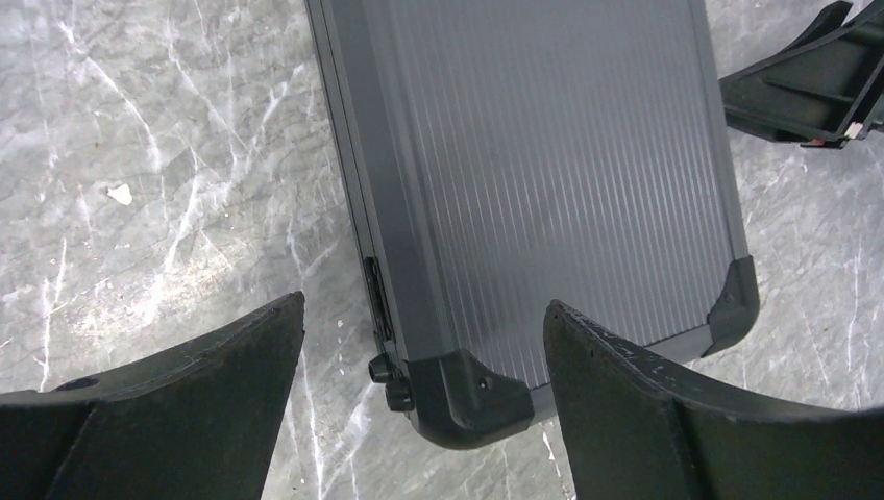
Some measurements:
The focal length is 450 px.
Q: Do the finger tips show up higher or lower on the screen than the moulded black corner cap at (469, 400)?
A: higher
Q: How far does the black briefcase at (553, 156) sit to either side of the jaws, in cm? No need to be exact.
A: right: 6 centimeters
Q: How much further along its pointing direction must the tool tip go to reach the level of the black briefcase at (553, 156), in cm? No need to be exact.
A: 9 centimeters
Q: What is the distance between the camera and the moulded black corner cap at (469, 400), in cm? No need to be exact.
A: 19 centimeters
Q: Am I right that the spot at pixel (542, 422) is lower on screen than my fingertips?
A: yes
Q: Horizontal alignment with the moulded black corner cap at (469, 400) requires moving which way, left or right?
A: right
